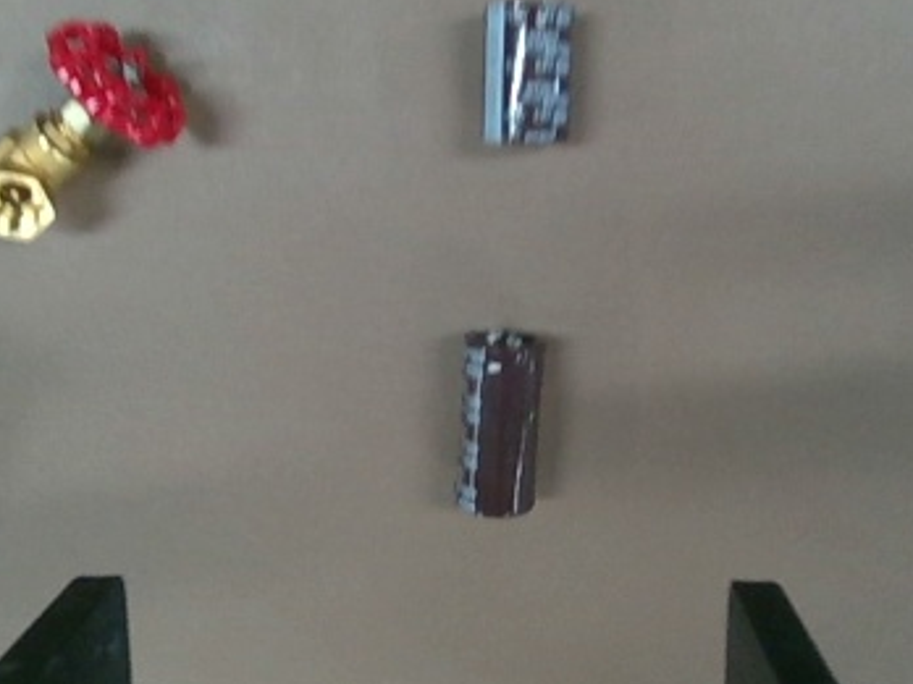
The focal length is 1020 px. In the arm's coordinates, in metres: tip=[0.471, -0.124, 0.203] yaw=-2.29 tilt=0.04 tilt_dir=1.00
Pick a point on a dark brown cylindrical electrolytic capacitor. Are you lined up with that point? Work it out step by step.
Dark brown cylindrical electrolytic capacitor: pixel (502, 360)
Spot straight below the gripper: (482, 383)
Error right in the picture ≈ 0.007 m
Error up in the picture ≈ 0.007 m
Picture right, in the arm's axes = (cos(yaw), sin(yaw)) = (cos(-2.29), sin(-2.29)) = (-0.659, -0.752)
Picture up, in the arm's axes = (-sin(yaw), cos(yaw)) = (0.752, -0.659)
Move = error right × picture right + error up × picture up = 0.007 × (-0.659, -0.752) + 0.007 × (0.752, -0.659) = (0.001, -0.010) m
Goal = tip + move = (0.471, -0.124) + (0.001, -0.010) = (0.472, -0.134) m
Length of the move = √(0.001² + (-0.010)²) = 0.010 m
Lined up (within 0.02 m)? 0.010 < 0.02, so yes
